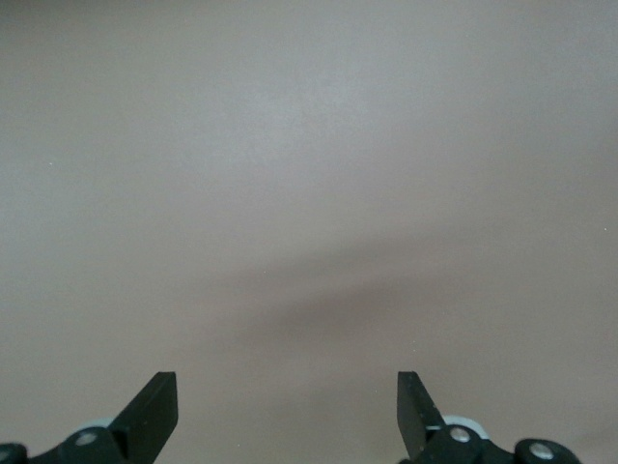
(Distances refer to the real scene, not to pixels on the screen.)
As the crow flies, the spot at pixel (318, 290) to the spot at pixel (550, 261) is 36.5 cm.
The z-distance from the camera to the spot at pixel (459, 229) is 56.8 cm.
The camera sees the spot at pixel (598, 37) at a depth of 52.3 cm.
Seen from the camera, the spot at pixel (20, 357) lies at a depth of 59.9 cm.
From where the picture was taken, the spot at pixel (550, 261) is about 57.7 cm away.
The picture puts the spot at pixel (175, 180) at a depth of 55.4 cm.
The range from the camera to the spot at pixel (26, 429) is 62.0 cm.
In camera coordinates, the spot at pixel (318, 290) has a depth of 58.3 cm.
